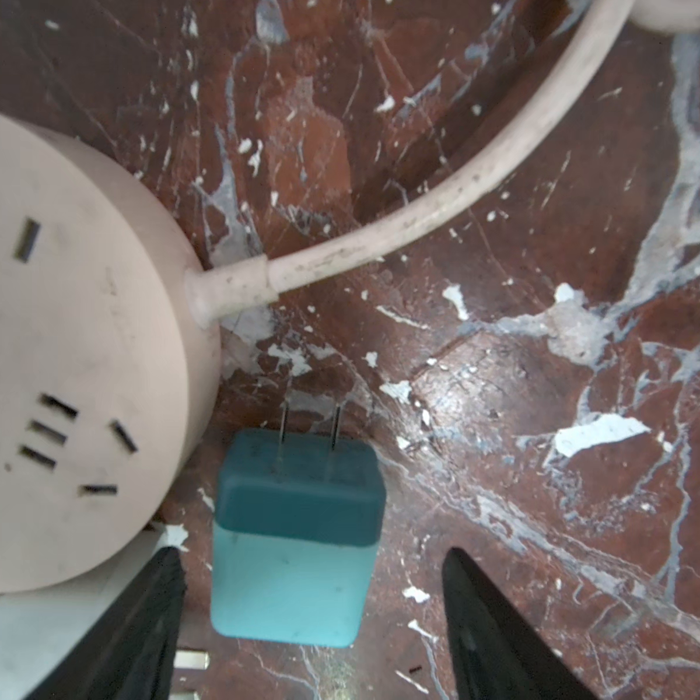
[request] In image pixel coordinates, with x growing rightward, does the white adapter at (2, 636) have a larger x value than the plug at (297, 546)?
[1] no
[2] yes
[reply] 1
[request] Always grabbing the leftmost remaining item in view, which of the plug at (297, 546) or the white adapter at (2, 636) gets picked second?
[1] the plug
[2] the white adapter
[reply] 1
